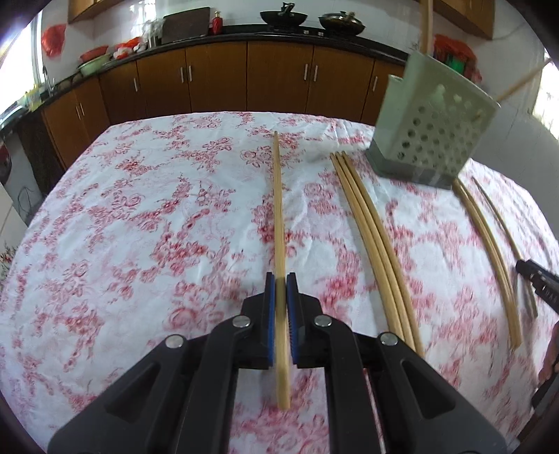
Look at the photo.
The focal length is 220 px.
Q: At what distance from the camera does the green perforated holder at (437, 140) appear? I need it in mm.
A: 165 mm
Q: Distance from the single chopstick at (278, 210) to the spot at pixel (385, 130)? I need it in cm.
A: 14.5 cm
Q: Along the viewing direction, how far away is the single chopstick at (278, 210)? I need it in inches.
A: 6.5 in
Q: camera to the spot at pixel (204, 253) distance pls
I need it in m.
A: 0.139 m
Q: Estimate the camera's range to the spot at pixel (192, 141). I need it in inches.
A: 9.1 in
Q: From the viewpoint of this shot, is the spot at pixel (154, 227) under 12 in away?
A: yes
